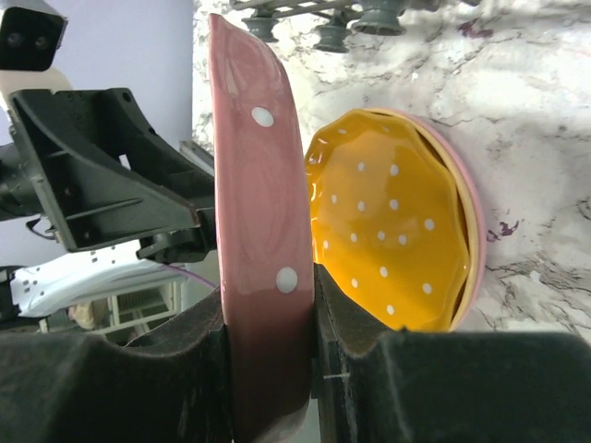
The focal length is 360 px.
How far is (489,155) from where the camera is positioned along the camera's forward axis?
9.38 inches

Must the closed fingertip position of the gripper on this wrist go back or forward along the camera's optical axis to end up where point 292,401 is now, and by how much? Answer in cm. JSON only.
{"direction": "back", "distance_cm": 5.0}

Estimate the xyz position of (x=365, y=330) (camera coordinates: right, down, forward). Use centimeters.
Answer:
(1.4, 2.3, 7.8)

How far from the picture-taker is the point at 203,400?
66mm

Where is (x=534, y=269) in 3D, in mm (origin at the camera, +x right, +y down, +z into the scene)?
(149, 28, 226)

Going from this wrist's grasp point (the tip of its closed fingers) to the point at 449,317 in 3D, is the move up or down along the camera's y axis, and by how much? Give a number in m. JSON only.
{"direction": "down", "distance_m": 0.040}

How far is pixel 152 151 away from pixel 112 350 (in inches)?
10.00

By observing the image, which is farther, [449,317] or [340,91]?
[340,91]

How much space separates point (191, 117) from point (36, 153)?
0.551 meters

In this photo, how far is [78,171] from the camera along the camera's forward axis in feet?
0.727

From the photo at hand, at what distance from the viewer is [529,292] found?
23.1 cm

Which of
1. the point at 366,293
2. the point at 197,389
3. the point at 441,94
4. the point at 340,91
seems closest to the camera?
the point at 197,389

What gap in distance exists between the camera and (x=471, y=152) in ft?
0.814

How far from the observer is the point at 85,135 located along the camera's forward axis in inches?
9.77

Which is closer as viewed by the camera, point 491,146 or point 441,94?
point 491,146

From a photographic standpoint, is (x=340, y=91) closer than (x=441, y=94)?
No

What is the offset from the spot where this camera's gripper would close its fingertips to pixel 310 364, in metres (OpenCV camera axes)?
(0.009, 0.020, -0.048)

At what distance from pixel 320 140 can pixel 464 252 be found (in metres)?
0.162

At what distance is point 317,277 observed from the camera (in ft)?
0.402

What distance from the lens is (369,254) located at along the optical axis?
0.299m

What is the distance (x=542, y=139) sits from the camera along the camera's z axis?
21.1 cm

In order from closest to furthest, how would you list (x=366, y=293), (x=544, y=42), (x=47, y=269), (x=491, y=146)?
(x=544, y=42) → (x=491, y=146) → (x=366, y=293) → (x=47, y=269)

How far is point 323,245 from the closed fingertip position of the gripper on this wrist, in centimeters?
20.9

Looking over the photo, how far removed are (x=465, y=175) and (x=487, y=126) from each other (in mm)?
41

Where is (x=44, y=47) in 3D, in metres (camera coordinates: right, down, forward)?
(-0.168, -0.117, 0.237)

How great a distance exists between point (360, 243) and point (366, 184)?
0.051 metres

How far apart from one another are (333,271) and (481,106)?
0.614ft
